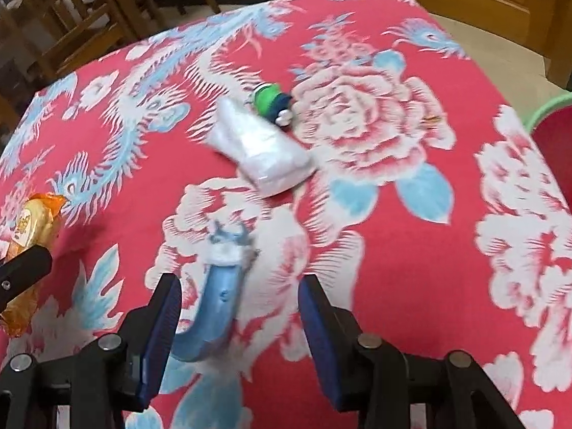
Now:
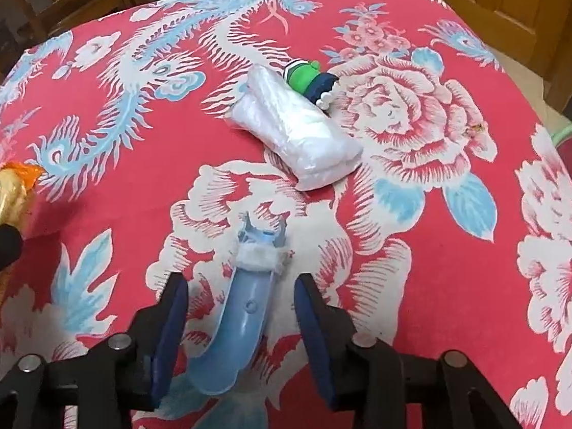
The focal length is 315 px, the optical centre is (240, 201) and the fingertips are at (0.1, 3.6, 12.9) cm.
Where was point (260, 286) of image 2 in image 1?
[231, 278]
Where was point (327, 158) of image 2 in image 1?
[278, 168]
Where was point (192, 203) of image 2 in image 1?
[179, 216]
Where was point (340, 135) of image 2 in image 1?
[291, 147]
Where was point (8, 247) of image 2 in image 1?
[40, 264]
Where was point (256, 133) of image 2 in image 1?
[226, 154]
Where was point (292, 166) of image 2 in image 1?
[253, 178]
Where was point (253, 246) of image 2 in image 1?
[221, 246]
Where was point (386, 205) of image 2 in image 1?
[340, 202]
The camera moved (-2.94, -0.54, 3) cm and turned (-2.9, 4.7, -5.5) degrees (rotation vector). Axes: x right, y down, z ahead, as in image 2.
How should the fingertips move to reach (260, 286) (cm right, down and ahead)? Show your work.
Same point in image 1: (231, 278)
Lens distortion: small
With the camera's turn undone = (231, 278) rotated by (2.9, -4.7, 5.5) degrees = (199, 259)
Disparity in x = 199 - 260 = -61 px
Pixels from centre = 199 - 240 = -41 px
Depth = (focal length * move right - pixels from centre * move ahead) / disparity = (315 * (-2.94) - (-41) * 3) / (-61) = (-926.1 - (-123)) / (-61) = -803.1 / (-61) = 13.2 cm
Right of the camera = (x - centre x) * depth / focal length = (260 - 240) * 13.2 / 315 = 0.8 cm
Down from the camera = (y - centre y) * depth / focal length = (286 - 201) * 13.2 / 315 = 3.6 cm
From the fingertips = (right, down, depth) - fingertips = (0.8, 3.6, 13.2) - (0.1, 3.6, 12.9) = (0.7, 0.0, 0.3) cm
If I closed now, would that point be between the fingertips? yes
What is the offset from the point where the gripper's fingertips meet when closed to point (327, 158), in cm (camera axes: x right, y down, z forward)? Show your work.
Same point in image 1: (278, 168)
Lens distortion: small
With the camera's turn undone = (278, 168) rotated by (2.9, -4.7, 5.5) degrees = (256, 155)
Disparity in x = 256 - 327 = -71 px
Pixels from centre = 256 - 240 = 16 px
Depth = (focal length * move right - pixels from centre * move ahead) / disparity = (315 * (-2.94) - 16 * 3) / (-71) = (-926.1 - 48) / (-71) = -974.1 / (-71) = 13.7 cm
Right of the camera ~ 3.9 cm
Down from the camera ~ -2.0 cm
From the fingertips = (right, down, depth) - fingertips = (3.9, -2.0, 13.7) - (0.1, 3.6, 12.9) = (3.8, -5.6, 0.8) cm
If I closed now, would that point be between the fingertips? no
